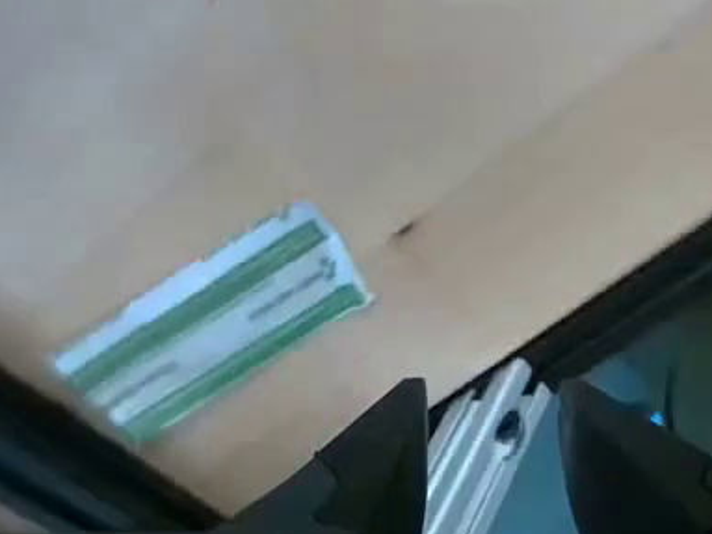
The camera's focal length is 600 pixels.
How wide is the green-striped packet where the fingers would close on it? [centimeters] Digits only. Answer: 3.7
